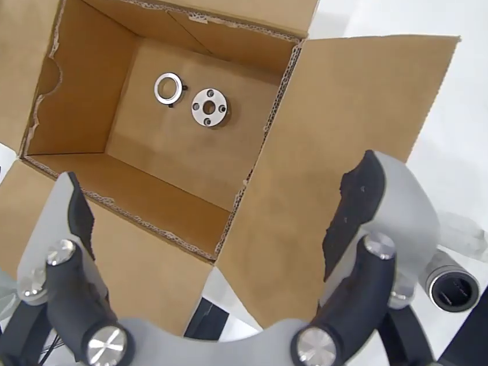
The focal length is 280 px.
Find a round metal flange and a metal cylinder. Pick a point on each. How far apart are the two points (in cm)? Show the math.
Round metal flange: pixel (208, 104), depth ≈ 42.1 cm
Metal cylinder: pixel (453, 289), depth ≈ 29.4 cm
Difference across the image ≈ 36.7 cm
Depth difference = 42.1 - 29.4 = 12.7 cm
Total distance = √(difference across the image² + depth difference²) = √(36.7² + 12.7²) = 38.8 cm
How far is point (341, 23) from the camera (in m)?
0.374
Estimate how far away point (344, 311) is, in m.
0.064
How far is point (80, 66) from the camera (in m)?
0.394
